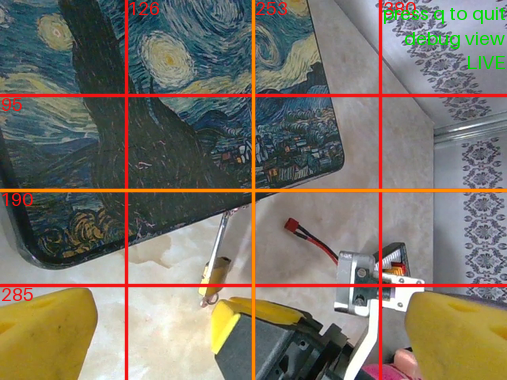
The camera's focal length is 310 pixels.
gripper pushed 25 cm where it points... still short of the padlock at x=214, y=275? No
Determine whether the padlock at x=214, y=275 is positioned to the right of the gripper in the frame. No
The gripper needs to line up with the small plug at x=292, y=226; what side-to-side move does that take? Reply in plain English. Taken left-right from the claw, the small plug at x=292, y=226 is located 4 cm to the right.
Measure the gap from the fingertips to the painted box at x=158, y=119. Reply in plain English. The gap from the gripper tips to the painted box at x=158, y=119 is around 11 cm.
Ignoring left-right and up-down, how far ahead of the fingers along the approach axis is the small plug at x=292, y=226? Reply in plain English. Moving straight along its axis, the tool tip reaches the level of the small plug at x=292, y=226 after 22 cm.
